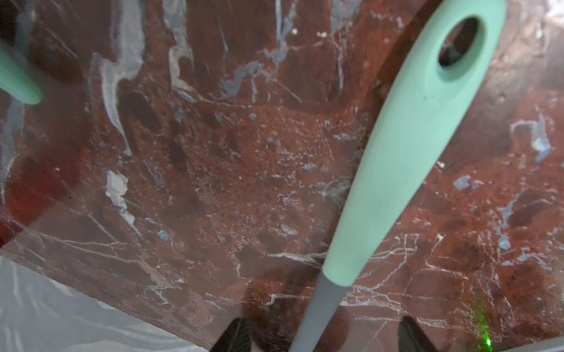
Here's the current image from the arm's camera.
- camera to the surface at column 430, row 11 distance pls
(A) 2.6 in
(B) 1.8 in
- A
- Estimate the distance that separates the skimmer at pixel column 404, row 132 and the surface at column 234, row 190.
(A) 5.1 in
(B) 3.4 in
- B
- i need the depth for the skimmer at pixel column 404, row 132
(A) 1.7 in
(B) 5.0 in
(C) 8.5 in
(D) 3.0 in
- D
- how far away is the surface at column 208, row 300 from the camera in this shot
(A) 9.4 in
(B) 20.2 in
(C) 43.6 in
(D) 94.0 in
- A
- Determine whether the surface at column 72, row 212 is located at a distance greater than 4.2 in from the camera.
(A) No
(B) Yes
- B
